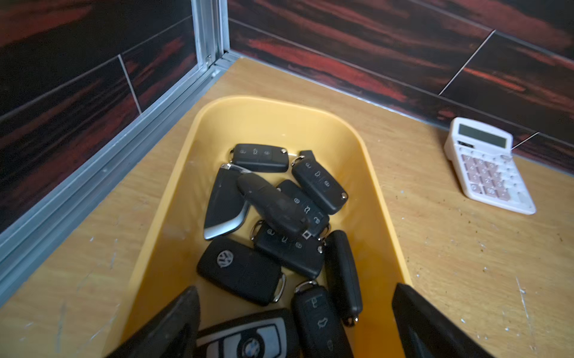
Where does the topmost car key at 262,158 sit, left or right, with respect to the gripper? Left, as far as I can tell.
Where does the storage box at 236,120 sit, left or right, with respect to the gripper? Left, as far as I can tell.
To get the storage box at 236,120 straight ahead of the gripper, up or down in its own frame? The gripper should go up.
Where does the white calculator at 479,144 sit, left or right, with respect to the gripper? Right, as far as I can tell.
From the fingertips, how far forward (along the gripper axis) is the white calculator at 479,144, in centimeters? I'd say 28.3 centimeters.
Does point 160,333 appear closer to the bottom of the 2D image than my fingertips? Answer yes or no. Yes.
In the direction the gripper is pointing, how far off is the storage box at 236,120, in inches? Roughly 6.5 inches ahead of the tips.
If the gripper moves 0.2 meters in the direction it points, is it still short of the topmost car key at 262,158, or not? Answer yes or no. No.
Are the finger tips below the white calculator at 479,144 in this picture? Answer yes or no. Yes.
